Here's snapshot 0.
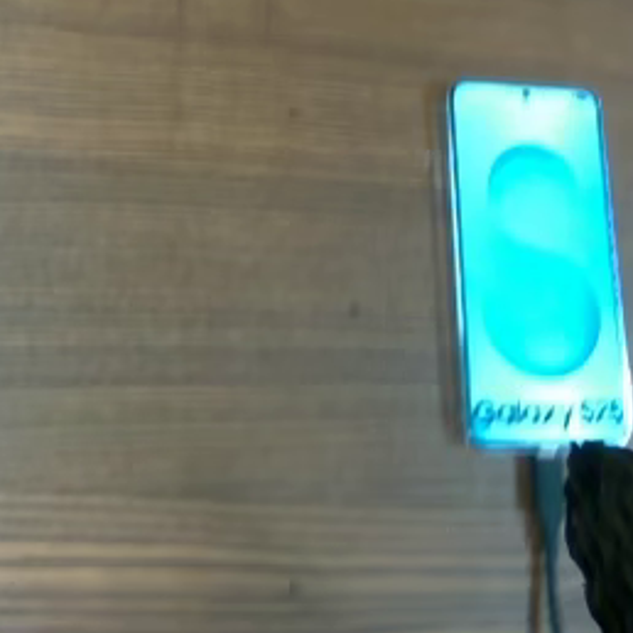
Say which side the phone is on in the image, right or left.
Right
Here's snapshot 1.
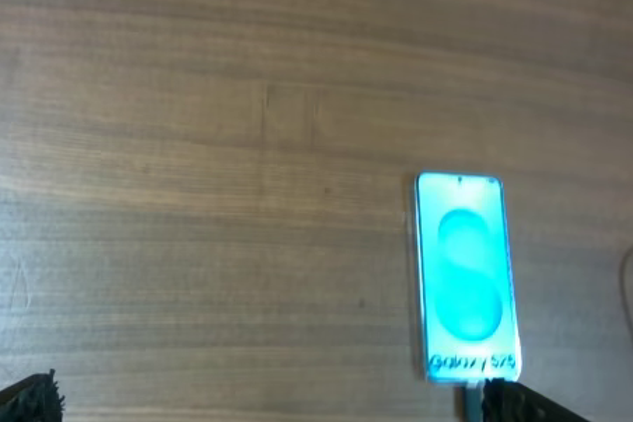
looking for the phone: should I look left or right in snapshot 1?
Right
